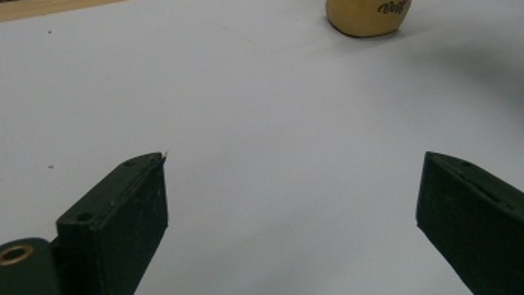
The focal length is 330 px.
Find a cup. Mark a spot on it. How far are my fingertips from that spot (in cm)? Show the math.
Where the fingertips would meet: at (286, 173), depth ≈ 11.4 cm
Cup: at (367, 3), depth ≈ 31.0 cm
Forward = object depth - fingertip depth = 31.0 - 11.4 = 19.6 cm
Right of the fingertips ≈ 9.4 cm
Down from the fingertips ≈ -14.8 cm
Total distance = √(forward² + right² + down²) = √(19.6² + 9.4² + (-14.8)²) = 26.3 cm
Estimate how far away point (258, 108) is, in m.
0.255
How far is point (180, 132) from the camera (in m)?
0.232
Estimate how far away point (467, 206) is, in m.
0.077
